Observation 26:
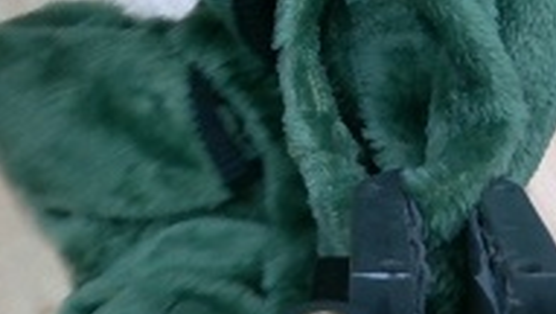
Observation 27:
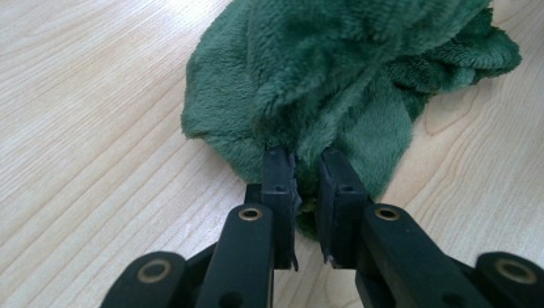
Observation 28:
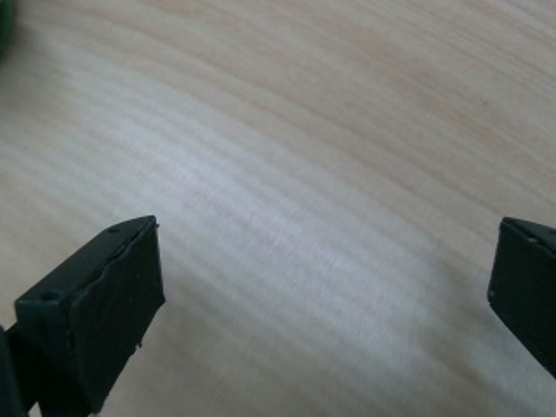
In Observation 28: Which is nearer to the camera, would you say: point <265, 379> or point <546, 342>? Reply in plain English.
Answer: That would be point <546, 342>.
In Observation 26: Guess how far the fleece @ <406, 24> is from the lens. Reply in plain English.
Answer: 4.5 inches from the camera.
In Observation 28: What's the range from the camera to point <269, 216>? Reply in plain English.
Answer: That's 4.7 inches.
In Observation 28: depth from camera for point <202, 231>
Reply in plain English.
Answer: Depth: 4.6 inches.
